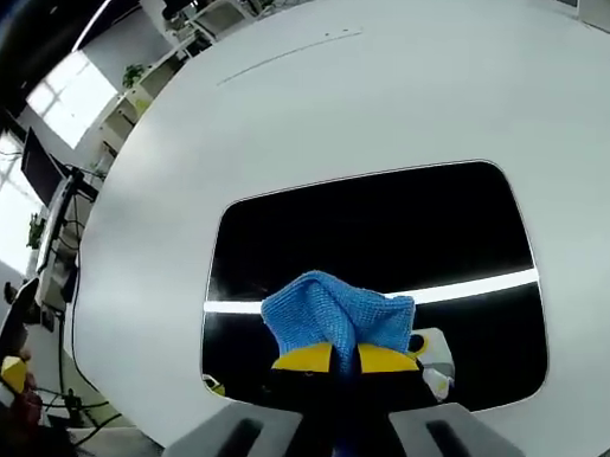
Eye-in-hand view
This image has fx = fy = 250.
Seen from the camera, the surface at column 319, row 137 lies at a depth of 8.6 in.
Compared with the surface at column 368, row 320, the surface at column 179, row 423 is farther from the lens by 1.8 in.
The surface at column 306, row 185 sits 7.6 in from the camera.
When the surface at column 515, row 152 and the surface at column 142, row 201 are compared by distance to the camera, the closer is the surface at column 515, row 152.
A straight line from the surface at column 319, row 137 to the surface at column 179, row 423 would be 11.4 in long.
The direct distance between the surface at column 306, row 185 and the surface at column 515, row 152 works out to 6.8 in.
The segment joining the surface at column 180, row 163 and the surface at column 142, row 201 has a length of 3.5 in.
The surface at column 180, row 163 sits 12.5 in from the camera.
